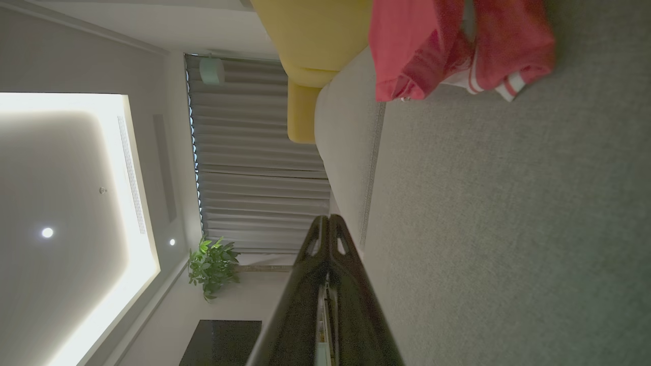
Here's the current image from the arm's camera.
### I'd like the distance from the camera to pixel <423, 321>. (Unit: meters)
0.215 meters

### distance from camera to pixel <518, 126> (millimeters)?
135 millimeters

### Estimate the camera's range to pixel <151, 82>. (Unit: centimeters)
285.4 centimeters

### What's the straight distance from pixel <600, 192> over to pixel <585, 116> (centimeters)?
3.3 centimeters

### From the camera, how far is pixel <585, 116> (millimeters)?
103 millimeters

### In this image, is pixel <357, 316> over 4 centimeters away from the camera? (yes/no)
yes

